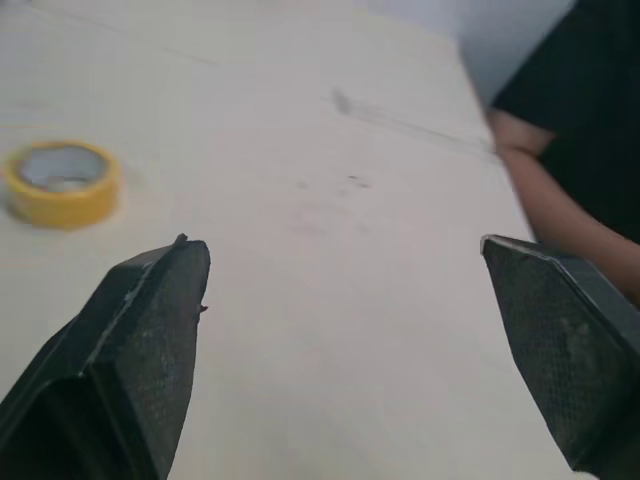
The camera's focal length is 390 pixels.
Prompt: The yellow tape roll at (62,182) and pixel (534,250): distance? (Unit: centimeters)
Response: 21.2 centimeters.

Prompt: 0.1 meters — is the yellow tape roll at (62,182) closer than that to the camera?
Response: No.

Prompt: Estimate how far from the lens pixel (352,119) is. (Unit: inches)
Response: 14.4 inches.

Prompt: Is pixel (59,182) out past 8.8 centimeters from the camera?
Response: Yes.

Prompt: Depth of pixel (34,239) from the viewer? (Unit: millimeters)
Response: 185 millimeters.

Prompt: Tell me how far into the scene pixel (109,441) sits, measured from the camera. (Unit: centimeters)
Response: 5.7 centimeters.

